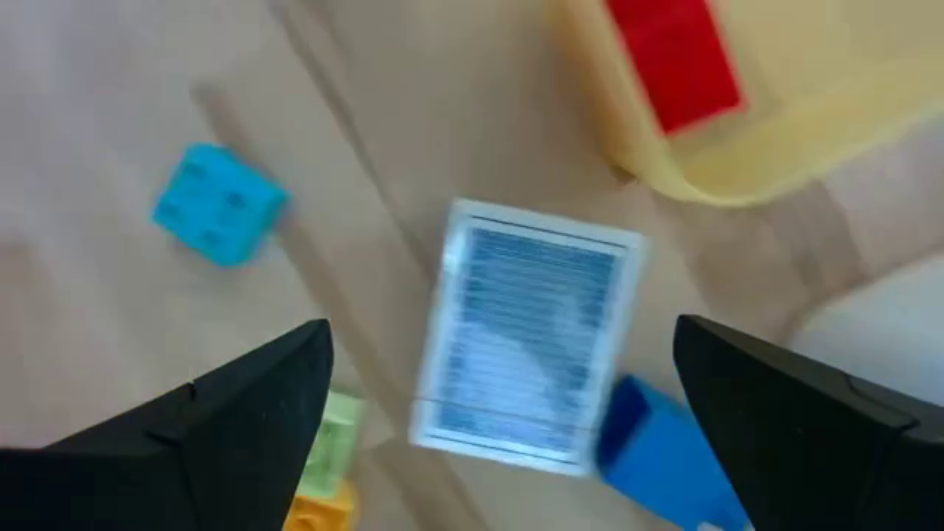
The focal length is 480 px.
Input: Quick question: the blue block near <660, 440> or the flat blue-striped white card near <525, 338>, which is closer to the gripper's fingertips?
A: the flat blue-striped white card
B: the blue block
Output: A
Input: The blue block near <660, 440> is the destination. Which way should the light-blue block near <217, 205> be pushed: left or right?
A: left
B: right
Output: B
Input: quick one: in the image, would the blue block near <660, 440> go down or up to get to the light-blue block near <217, 205>?
A: down
B: up
Output: B
